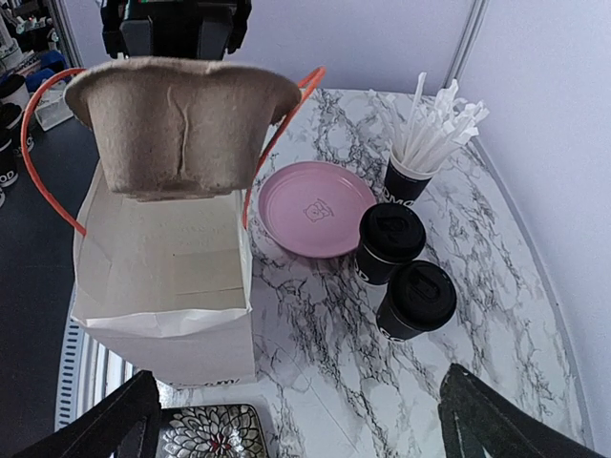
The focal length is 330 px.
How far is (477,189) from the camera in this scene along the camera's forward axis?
0.62 metres

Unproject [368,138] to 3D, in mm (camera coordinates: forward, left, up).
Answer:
(683, -153, 190)

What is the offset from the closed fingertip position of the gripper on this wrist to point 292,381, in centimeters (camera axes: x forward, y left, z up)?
(30.5, 0.8, -15.0)

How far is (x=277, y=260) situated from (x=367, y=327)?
16.7 cm

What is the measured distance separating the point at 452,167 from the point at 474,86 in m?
0.28

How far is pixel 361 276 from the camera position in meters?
0.47

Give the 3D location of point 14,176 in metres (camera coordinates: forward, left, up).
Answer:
(0.553, 0.648, 0.116)

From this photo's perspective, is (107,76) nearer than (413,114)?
Yes

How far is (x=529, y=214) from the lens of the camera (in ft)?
1.90

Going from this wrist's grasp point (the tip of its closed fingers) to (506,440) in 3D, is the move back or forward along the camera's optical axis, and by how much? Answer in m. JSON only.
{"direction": "back", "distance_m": 0.038}

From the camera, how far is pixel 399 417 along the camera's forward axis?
0.37 metres

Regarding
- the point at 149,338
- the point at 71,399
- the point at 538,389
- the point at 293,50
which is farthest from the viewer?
the point at 293,50

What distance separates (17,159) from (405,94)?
3.368ft

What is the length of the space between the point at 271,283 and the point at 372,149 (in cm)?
36.5

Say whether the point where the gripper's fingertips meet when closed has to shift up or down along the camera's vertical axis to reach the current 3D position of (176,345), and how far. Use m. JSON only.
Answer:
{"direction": "down", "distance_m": 0.033}

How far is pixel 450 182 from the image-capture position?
2.057 ft

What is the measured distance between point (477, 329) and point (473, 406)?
0.46 metres

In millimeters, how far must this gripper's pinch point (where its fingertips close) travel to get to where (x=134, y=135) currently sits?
105

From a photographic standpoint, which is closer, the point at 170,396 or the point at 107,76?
the point at 107,76

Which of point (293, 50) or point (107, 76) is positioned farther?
point (293, 50)

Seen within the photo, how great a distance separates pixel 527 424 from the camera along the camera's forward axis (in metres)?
0.06

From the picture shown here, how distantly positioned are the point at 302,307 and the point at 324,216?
16.4 cm

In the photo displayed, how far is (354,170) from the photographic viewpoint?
0.62 m

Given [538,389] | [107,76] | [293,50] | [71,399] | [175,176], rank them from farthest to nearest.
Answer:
[293,50]
[538,389]
[71,399]
[175,176]
[107,76]

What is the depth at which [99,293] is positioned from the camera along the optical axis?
0.22 meters

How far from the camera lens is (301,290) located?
47.5 centimetres

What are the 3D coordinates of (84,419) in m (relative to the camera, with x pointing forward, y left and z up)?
(0.061, 0.053, -0.048)
